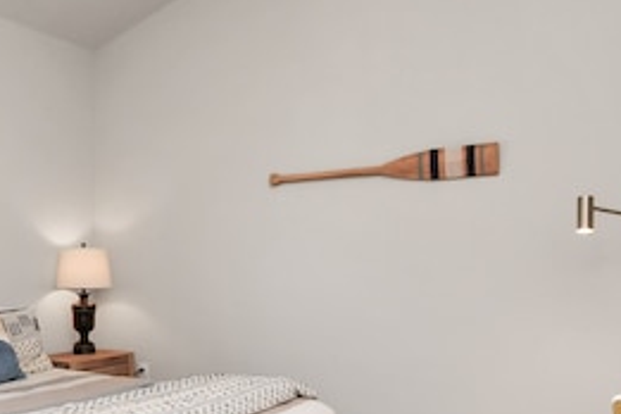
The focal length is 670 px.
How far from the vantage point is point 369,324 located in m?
3.79

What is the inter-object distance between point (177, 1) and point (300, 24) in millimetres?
936

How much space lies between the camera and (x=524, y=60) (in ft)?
11.8

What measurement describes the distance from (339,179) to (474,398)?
132 centimetres

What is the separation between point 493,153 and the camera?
3588 millimetres

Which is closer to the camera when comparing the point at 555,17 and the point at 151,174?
the point at 555,17

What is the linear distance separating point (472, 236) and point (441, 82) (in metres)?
0.79

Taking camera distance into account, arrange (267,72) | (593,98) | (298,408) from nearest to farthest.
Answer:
(298,408)
(593,98)
(267,72)

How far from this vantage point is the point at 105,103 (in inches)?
184

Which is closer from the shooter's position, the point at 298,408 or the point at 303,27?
the point at 298,408

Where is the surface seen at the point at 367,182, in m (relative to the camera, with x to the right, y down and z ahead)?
(0.27, -0.12, 3.86)

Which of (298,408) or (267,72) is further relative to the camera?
(267,72)

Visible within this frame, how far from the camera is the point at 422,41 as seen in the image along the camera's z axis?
150 inches

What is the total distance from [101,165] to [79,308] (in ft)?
3.48

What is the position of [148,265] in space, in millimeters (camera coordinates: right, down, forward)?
(-1085, 387, 4400)

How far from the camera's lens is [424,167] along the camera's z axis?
12.1 ft

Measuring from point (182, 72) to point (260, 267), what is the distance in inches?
54.3

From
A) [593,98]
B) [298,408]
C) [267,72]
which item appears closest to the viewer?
[298,408]

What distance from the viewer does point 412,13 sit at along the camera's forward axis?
3.83 metres

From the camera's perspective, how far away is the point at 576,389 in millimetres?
3386

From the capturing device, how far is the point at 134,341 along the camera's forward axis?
440 centimetres

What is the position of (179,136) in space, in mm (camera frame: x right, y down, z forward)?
(-862, -455, 4369)

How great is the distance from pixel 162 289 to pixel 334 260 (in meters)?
1.19
